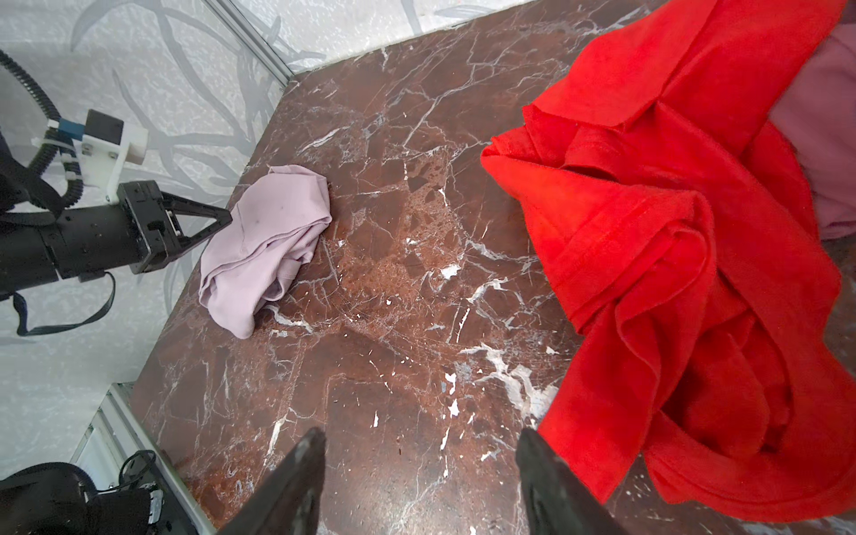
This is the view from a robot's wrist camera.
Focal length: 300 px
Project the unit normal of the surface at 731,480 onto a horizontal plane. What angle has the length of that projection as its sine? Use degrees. roughly 34 degrees
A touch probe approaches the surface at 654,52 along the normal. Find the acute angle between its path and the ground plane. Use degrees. roughly 66 degrees
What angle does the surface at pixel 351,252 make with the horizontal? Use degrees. roughly 0 degrees
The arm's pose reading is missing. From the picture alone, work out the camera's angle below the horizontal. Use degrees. roughly 55 degrees
